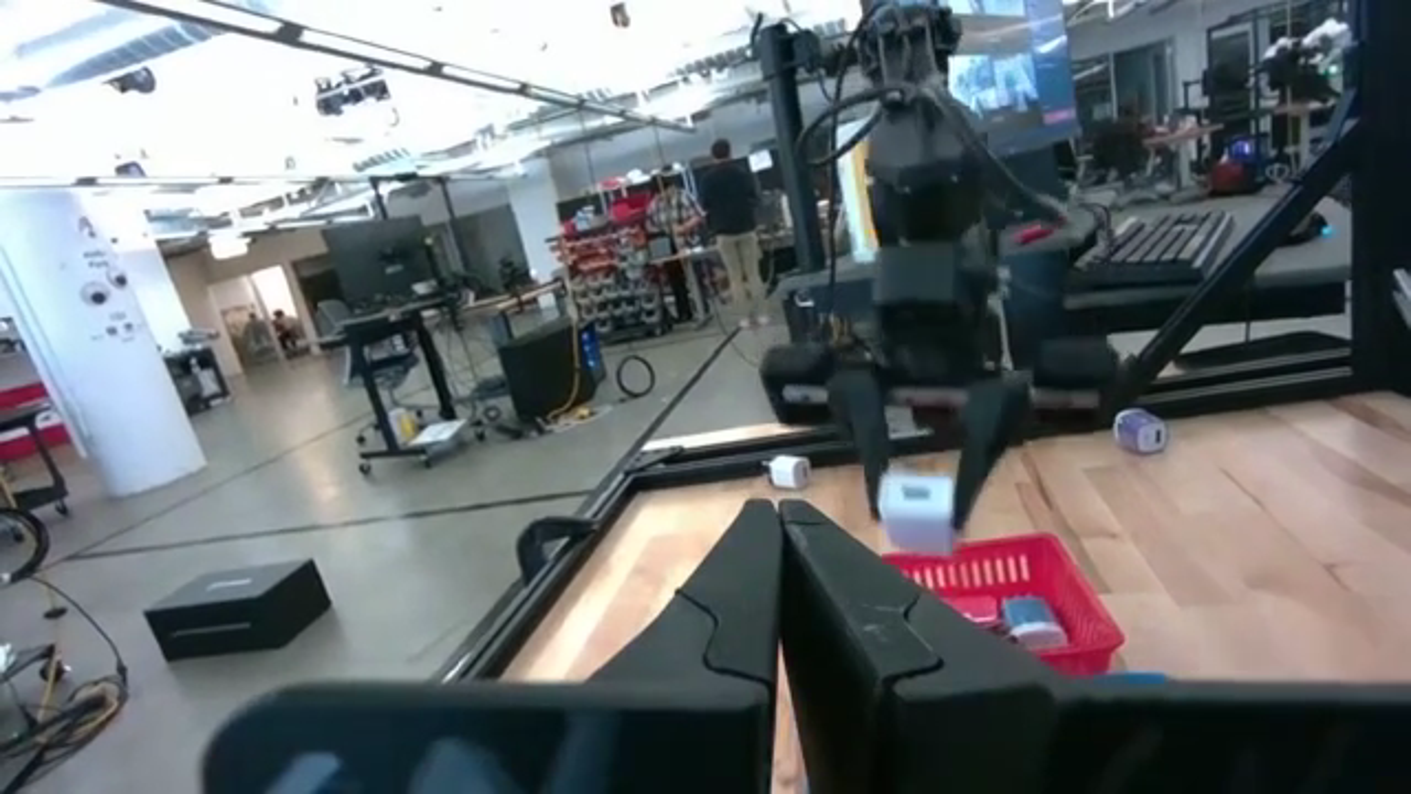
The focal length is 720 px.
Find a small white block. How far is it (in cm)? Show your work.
Pixel: (913, 495)
Endpoints: (916, 475), (916, 550)
Apparent size = 550 - 475 = 75 px
Actual size ≈ 3.7 cm
Distance from the camera = focal length · actual size / apparent size = 720 · 3.7 / 75 = 35.5 cm
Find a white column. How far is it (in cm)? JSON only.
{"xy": [84, 331], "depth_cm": 432.7}
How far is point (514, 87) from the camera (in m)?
4.87
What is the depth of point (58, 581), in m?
3.58
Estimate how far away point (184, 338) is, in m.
5.15
